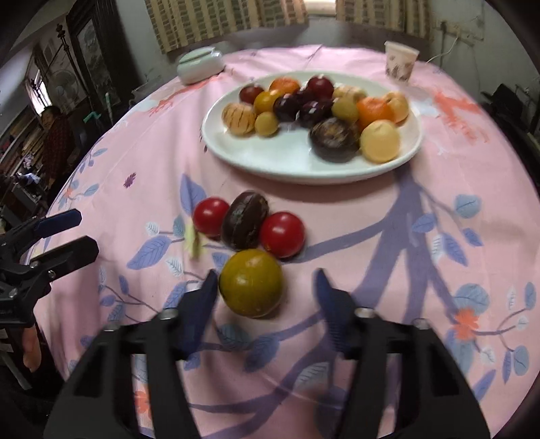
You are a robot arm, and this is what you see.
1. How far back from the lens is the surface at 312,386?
9.2 cm
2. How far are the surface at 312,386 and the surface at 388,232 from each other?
12.0 cm
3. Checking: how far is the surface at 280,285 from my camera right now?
11.4 cm
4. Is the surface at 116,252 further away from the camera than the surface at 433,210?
yep
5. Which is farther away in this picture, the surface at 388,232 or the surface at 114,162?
the surface at 114,162
